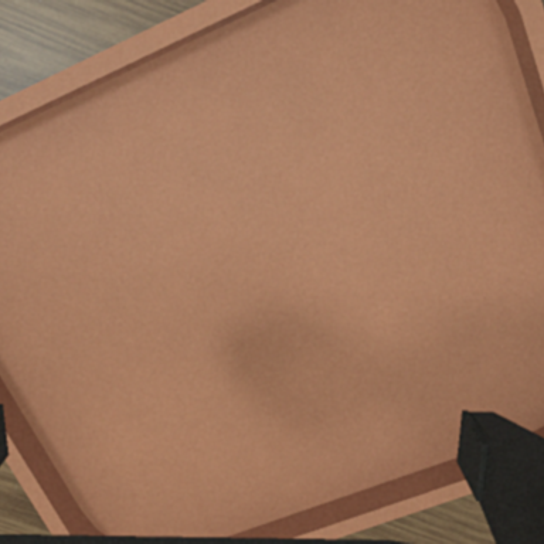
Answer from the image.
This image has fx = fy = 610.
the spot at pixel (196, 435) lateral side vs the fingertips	left
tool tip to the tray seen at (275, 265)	9.1 centimeters
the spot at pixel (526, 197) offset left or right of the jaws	right 9.8 centimeters
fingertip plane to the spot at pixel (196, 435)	9.1 centimeters
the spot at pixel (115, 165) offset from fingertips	left 4.7 centimeters, up 5.4 centimeters, forward 9.0 centimeters
